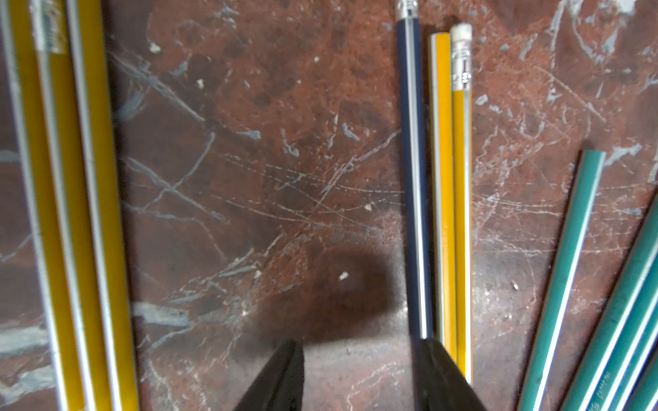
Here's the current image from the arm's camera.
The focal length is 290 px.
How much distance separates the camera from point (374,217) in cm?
Roughly 10.4 centimeters
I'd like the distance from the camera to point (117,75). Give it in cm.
Roughly 9.5 centimeters
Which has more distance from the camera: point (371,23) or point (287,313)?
Point (287,313)
